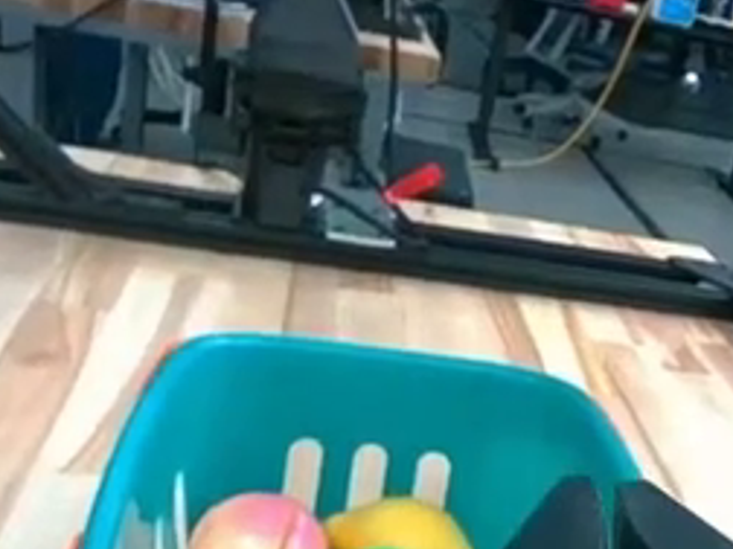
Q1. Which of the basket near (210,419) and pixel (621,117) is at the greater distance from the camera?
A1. I think pixel (621,117).

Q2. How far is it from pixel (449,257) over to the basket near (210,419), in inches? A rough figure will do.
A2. Best guess: 17 in.

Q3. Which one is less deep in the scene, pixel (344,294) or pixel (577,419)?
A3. That's pixel (577,419).

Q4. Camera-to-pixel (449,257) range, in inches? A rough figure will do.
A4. Its depth is about 34 in.

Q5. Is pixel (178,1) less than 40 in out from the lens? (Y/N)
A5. N.

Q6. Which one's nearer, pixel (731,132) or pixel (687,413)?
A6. Pixel (687,413) is nearer the lens.

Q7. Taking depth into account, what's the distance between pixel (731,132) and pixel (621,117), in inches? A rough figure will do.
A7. Close to 21 in.

